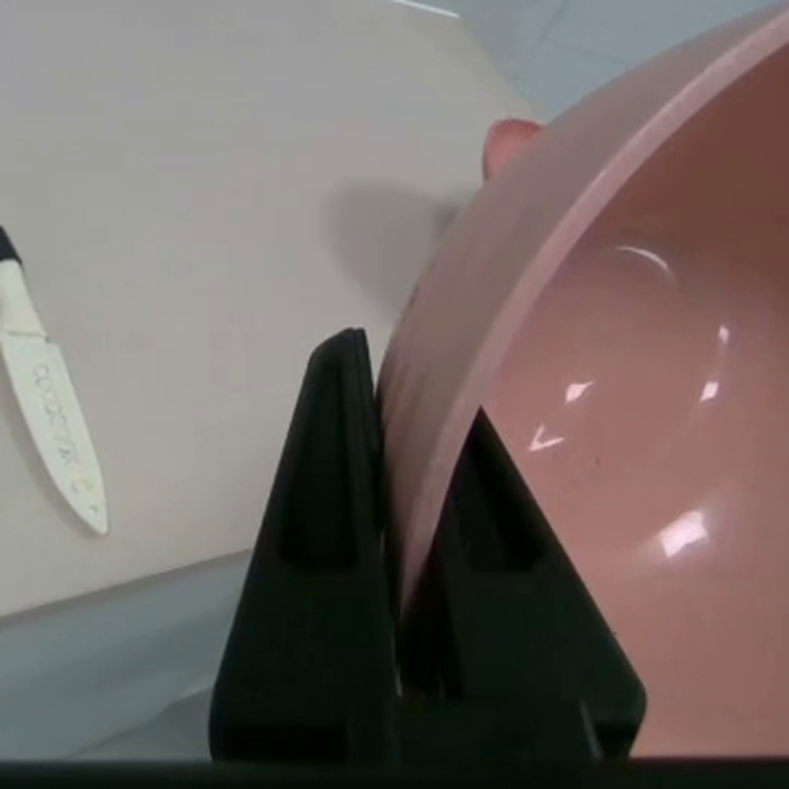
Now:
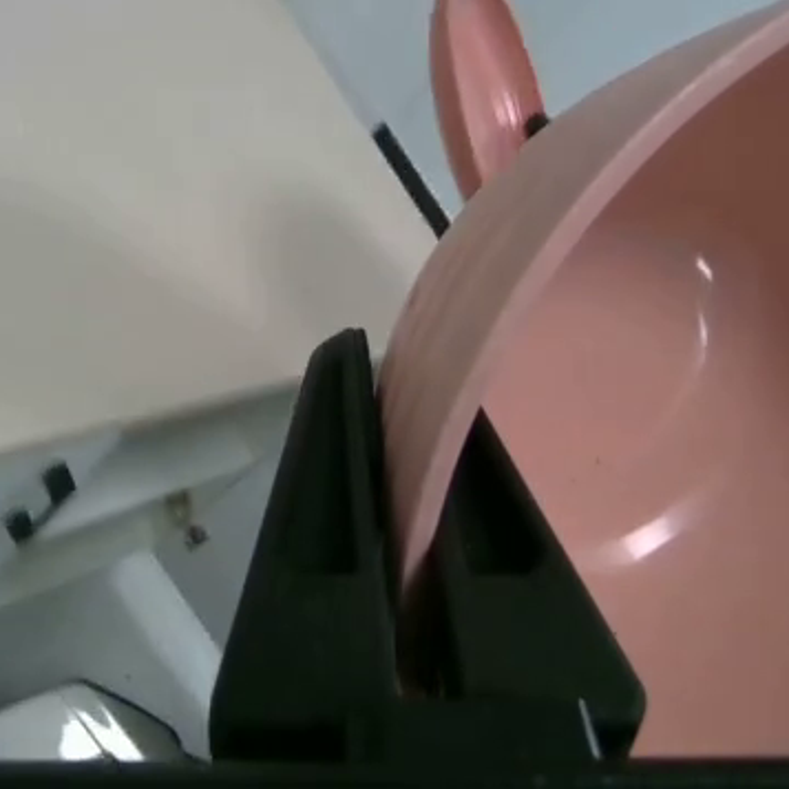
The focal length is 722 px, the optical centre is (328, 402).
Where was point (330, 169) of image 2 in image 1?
hidden
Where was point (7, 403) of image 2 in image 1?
[257, 494]
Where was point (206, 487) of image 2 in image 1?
hidden
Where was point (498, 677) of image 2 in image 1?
on the gripper
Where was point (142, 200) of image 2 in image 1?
[377, 276]
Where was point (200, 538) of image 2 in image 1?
hidden
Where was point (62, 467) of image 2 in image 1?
hidden
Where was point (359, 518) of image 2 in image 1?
on the gripper
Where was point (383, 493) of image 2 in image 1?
on the gripper
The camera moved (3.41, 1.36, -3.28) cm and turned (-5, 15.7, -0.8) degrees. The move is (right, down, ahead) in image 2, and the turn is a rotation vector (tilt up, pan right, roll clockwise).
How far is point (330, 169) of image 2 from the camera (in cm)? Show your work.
Match in image 1: hidden, so can't triangulate
Depth ≈ 74.5 cm
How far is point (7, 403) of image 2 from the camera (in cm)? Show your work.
Match in image 1: (257, 494)
Lens distortion: small
Corrected for the turn = (257, 494) rotated by (5, -15.7, 0.8) degrees = (47, 432)
Disparity in x = 47 - 7 = 40 px
Pixels from centre = 47 - 328 = -281 px
Depth = (focal length · move right - pixels from centre · move ahead) / disparity = (722 · 3.41 - (-281) · (-3.28)) / 40 = (2462.02 - 921.68) / 40 = 1540.34 / 40 = 38.5 cm
